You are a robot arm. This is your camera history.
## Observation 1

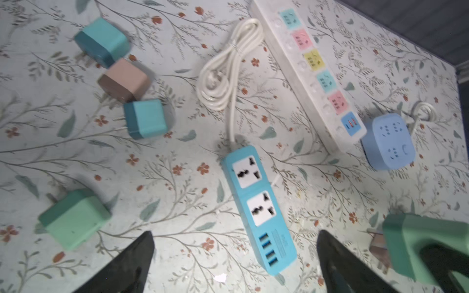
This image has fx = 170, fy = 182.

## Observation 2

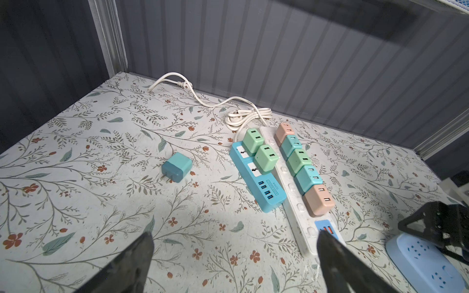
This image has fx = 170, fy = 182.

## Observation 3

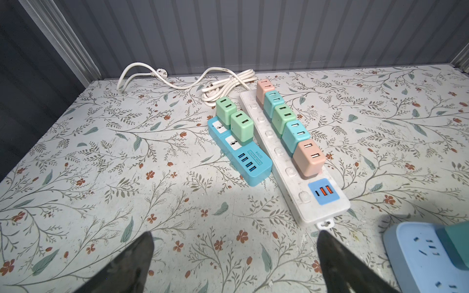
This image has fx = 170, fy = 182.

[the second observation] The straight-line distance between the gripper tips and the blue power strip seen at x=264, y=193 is 233 millimetres.
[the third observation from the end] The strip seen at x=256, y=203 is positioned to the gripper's right.
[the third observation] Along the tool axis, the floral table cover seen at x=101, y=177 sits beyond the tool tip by 195 millimetres.
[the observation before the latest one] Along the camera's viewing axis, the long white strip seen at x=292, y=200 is 322 millimetres out.
